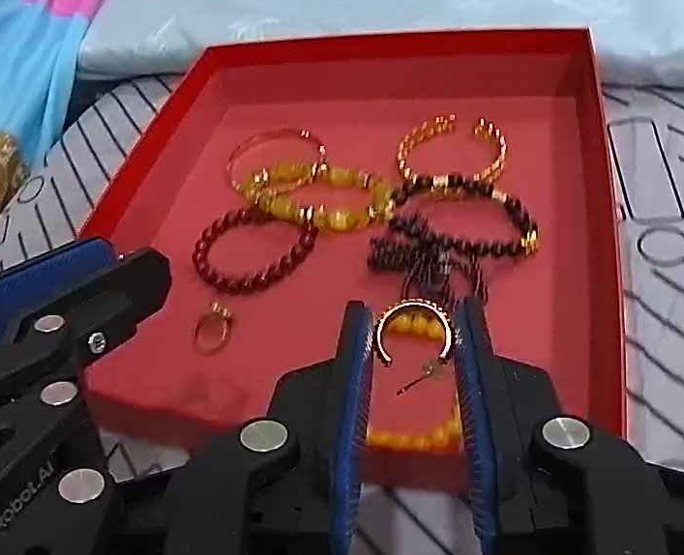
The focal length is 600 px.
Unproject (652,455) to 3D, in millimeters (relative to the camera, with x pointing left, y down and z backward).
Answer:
(-111, 71, -195)

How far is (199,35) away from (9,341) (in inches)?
13.19

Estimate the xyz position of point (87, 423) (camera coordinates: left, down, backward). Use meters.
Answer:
(0.044, 0.027, -0.096)

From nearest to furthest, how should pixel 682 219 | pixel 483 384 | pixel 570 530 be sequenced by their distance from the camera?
pixel 570 530 → pixel 483 384 → pixel 682 219

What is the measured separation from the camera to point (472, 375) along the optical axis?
9.8 cm

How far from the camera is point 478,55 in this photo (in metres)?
0.32

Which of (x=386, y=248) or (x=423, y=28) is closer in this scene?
(x=386, y=248)

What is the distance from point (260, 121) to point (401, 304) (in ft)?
0.58

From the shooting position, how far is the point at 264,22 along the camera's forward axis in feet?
1.26

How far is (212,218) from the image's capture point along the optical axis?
0.33 meters

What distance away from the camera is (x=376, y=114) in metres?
0.35

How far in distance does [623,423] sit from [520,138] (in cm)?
19.7

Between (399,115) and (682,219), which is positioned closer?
(682,219)

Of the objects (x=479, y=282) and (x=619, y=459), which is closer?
(x=619, y=459)

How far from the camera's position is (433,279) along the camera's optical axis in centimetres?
26.4

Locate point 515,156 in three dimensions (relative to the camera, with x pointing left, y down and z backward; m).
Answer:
(-0.092, -0.064, -0.305)

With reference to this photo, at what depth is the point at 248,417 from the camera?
25.0 centimetres

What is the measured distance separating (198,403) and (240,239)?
95 millimetres

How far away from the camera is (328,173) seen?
1.054 feet

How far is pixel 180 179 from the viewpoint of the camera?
34.9cm

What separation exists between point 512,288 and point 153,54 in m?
0.32

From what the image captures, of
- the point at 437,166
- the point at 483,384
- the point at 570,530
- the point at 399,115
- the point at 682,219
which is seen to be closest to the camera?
the point at 570,530

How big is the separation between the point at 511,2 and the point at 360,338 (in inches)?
12.53
